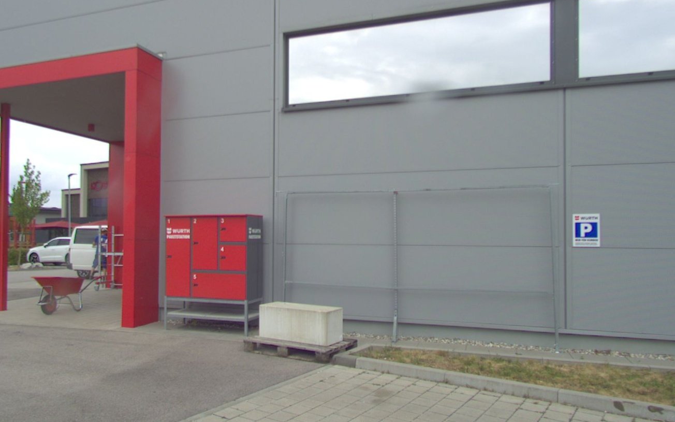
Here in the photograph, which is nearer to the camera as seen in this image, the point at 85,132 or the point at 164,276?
the point at 164,276

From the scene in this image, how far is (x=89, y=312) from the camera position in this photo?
966 centimetres

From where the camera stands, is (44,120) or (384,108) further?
(44,120)

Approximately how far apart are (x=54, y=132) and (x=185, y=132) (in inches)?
231

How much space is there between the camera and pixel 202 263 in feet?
24.1

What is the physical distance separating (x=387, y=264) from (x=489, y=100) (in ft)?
8.19

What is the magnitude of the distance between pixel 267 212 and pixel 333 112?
175cm

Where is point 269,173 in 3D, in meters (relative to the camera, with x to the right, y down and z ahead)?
(-1.04, -0.55, 7.85)

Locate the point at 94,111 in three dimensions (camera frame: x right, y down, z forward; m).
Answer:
(-5.09, -2.03, 10.47)

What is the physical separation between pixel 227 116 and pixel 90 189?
51766mm

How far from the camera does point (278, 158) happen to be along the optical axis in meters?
7.80

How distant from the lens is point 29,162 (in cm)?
2762

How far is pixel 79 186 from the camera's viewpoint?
5357 cm

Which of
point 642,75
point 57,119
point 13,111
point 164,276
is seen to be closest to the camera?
point 642,75

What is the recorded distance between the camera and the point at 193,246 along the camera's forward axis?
24.3ft

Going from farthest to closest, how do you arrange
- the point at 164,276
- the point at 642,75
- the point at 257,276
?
the point at 164,276 → the point at 257,276 → the point at 642,75

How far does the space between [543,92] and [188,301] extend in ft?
18.2

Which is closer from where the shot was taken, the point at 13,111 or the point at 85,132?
the point at 13,111

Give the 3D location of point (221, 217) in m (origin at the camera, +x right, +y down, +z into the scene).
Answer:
(-1.67, 0.09, 7.27)

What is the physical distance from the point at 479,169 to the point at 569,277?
1714 mm

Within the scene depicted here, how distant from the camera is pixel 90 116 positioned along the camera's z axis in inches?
424

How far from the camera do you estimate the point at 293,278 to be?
25.1ft

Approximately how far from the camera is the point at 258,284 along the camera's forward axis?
767 centimetres
